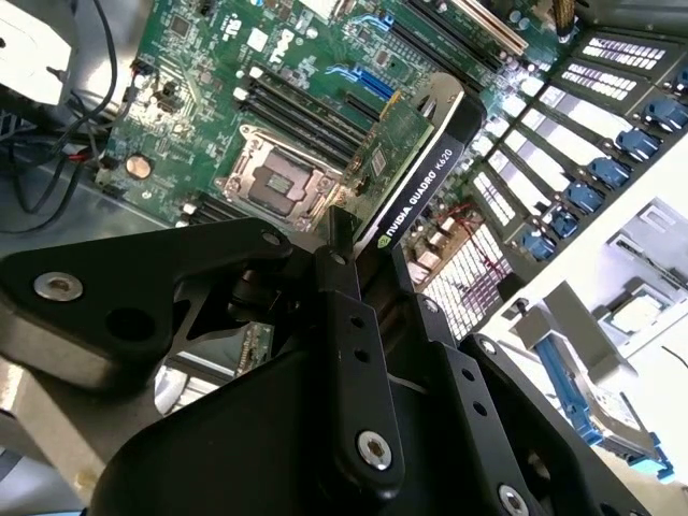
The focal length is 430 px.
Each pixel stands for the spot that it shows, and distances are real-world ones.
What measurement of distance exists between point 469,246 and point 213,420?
1.093 feet

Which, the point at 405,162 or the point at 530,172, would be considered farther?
the point at 530,172

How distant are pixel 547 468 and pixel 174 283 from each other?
8.2 cm

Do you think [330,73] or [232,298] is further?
[330,73]

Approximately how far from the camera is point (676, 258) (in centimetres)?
45.1

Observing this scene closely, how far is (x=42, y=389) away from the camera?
6.1cm

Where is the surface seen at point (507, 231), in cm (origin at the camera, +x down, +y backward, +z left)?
(-1.8, -29.9, -11.6)

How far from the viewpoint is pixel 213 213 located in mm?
396

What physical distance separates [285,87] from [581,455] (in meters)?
0.324

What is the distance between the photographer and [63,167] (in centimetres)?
37.2

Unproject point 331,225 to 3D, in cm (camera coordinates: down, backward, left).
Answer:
(-1.0, -13.7, 0.4)

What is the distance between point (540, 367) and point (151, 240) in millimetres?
570

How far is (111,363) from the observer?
0.061 metres

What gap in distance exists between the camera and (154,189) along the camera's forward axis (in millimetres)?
386

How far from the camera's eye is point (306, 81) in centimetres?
33.9

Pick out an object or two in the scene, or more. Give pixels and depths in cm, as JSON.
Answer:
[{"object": "gpu", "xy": [421, 184], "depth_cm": 12.7}]

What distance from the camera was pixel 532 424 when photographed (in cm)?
9.1

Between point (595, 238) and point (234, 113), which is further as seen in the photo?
point (234, 113)
